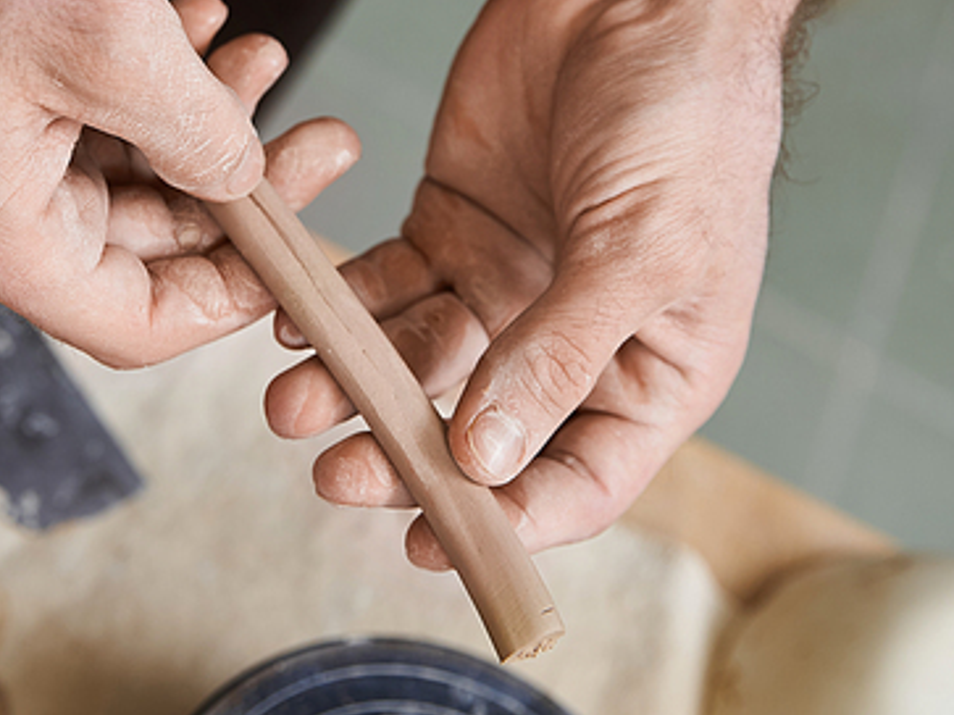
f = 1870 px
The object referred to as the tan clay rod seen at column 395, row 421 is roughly 14 cm long.
